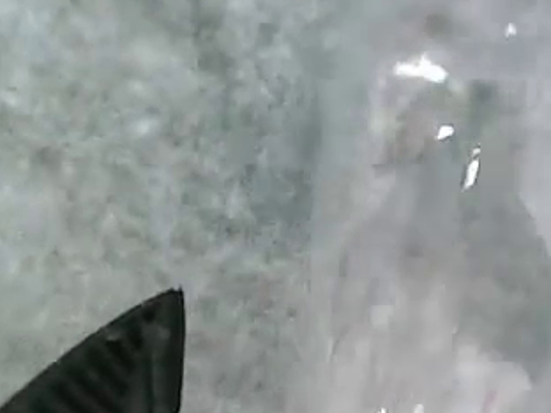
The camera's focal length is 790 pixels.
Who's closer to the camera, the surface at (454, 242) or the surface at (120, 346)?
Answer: The surface at (120, 346)
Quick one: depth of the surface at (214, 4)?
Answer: 132 millimeters
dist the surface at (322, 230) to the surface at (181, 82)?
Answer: 39 millimeters
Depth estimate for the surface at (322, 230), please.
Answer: 151 millimeters
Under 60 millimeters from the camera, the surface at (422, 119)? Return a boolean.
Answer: False
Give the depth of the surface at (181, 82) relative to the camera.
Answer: 138 millimeters
